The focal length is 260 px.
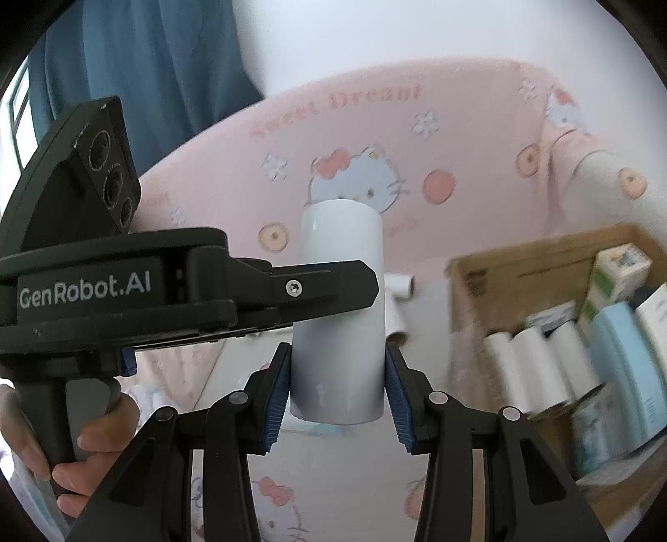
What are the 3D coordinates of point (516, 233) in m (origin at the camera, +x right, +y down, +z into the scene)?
(0.358, -0.094, 0.410)

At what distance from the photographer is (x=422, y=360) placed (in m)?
0.341

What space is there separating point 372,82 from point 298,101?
0.458ft

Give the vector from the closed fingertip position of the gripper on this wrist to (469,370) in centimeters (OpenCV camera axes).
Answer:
(10.2, 3.3, 4.1)

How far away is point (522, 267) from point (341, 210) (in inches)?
7.51

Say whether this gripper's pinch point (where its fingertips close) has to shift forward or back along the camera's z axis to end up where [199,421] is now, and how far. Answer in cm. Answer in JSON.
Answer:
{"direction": "back", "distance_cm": 6.6}

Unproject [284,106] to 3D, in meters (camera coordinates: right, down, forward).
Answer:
(-0.096, -0.322, 0.387)

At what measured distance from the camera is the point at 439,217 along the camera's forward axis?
0.451 meters

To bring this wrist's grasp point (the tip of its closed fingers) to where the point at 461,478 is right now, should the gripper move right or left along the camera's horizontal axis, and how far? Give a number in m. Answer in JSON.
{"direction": "right", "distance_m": 0.027}

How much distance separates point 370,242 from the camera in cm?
11.7

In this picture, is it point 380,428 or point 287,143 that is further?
point 287,143

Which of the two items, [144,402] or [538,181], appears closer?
[144,402]

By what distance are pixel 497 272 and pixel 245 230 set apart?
47.2cm

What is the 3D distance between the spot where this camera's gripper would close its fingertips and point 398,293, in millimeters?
314

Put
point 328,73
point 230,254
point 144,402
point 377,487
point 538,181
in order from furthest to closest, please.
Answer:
point 230,254
point 328,73
point 538,181
point 144,402
point 377,487

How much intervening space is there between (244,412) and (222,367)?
443 millimetres

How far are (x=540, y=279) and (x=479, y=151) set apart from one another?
12.20 inches

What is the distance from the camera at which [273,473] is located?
26.7 cm

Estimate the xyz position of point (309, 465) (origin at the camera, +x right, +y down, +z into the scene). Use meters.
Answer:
(-0.035, 0.241, 0.267)

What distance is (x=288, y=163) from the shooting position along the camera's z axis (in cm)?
44.1

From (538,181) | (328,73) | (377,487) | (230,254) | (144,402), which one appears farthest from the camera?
(230,254)

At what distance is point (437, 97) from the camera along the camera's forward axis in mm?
345

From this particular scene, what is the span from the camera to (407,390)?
0.254 ft

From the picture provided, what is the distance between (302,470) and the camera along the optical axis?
0.264 m

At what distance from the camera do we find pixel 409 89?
345mm

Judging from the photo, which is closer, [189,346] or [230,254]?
[189,346]

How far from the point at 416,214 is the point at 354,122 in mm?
208
